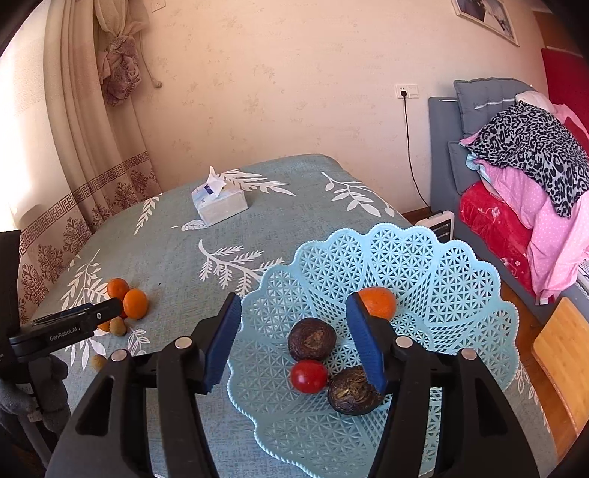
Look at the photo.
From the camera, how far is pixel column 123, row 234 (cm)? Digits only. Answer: 48.8
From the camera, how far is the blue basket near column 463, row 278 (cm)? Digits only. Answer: 15.7
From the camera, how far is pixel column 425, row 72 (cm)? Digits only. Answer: 99.6
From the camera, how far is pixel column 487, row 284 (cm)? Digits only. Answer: 13.1
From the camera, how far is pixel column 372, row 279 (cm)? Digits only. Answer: 21.9
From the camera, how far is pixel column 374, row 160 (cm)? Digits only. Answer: 126.9
